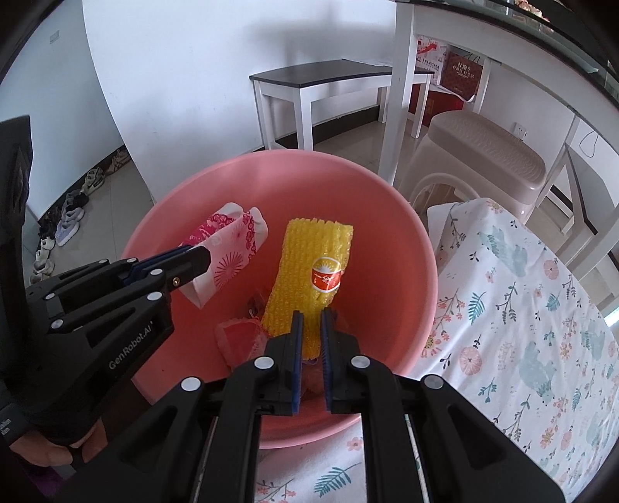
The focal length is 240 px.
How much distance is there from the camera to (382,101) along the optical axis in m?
1.25

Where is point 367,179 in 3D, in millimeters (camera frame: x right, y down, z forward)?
(45, -60, 178)

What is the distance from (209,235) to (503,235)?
0.27 metres

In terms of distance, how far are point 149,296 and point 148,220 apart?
0.376ft

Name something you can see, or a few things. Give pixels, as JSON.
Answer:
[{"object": "floral-clothed table", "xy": [522, 310]}, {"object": "yellow foam fruit net", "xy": [310, 279]}]

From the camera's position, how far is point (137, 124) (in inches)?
21.50

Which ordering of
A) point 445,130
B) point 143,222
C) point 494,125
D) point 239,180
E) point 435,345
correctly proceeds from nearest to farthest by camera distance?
point 435,345 < point 143,222 < point 239,180 < point 445,130 < point 494,125

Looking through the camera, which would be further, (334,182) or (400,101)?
(400,101)

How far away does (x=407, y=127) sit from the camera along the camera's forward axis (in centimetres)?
128.8

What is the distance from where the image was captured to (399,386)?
7.1 centimetres

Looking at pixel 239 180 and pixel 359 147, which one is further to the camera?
pixel 359 147

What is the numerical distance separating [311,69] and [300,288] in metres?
0.94

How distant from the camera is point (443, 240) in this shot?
0.24 metres

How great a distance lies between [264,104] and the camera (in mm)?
792

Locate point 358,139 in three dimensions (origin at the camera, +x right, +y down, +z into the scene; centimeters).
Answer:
(27.4, -67.0, 123.9)

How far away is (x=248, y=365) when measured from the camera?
0.08 metres

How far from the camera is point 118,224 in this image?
936 millimetres

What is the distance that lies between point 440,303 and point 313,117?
3.917 ft
